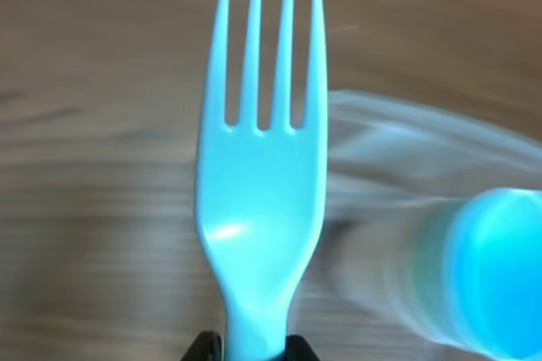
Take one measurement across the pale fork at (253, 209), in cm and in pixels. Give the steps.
Real size ≈ 2.9 cm
Endpoints: (195, 207), (321, 212)
Size in the image = √((321 − 195)² + (212 − 207)²) = 126 px
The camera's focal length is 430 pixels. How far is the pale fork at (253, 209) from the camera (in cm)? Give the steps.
Distance from the camera = focal length × real size ÷ size in the image = 430 × 2.9 ÷ 126 = 9.9 cm
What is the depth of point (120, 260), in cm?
24.6
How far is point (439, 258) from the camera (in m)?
0.186
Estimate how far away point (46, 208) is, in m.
0.235
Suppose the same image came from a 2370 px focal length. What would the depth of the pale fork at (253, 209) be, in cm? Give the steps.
Distance from the camera = focal length × real size ÷ size in the image = 2370 × 2.9 ÷ 126 = 54.5 cm
